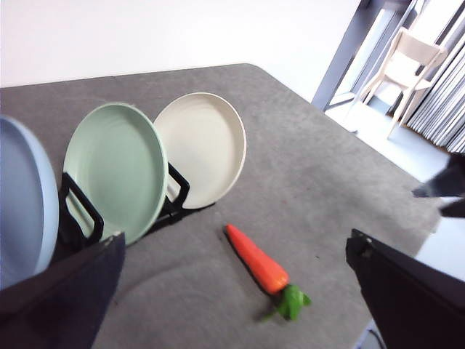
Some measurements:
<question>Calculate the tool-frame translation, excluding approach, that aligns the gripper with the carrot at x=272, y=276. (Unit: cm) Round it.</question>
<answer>5 cm to the right and 23 cm down, then it's aligned.</answer>
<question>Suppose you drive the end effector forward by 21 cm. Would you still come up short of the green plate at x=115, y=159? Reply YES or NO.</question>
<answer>YES.</answer>
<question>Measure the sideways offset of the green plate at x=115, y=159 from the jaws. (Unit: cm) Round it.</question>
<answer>Maybe 18 cm to the left.</answer>
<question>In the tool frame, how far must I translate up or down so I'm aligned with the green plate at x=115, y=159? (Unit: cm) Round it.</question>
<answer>In the gripper's frame, the vertical correction needed to align with the green plate at x=115, y=159 is 8 cm down.</answer>
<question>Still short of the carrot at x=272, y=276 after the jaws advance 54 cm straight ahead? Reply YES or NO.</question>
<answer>NO.</answer>
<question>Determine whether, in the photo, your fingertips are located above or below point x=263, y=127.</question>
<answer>In the photo, the fingertips are below point x=263, y=127.</answer>
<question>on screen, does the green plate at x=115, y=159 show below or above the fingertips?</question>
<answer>The green plate at x=115, y=159 appears above the fingertips in the shot.</answer>
